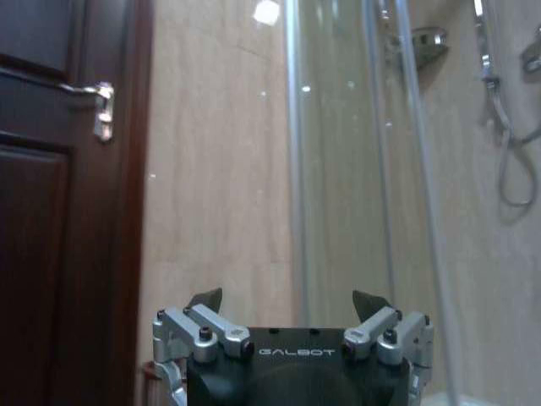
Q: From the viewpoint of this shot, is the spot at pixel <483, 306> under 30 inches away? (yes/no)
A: no
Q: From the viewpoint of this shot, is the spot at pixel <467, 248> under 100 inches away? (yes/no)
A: yes
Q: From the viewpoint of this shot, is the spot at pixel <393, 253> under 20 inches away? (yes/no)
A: no
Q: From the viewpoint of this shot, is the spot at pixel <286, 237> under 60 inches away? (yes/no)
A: yes
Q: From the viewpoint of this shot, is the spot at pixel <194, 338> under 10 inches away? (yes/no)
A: yes
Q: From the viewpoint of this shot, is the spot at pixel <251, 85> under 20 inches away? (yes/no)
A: no
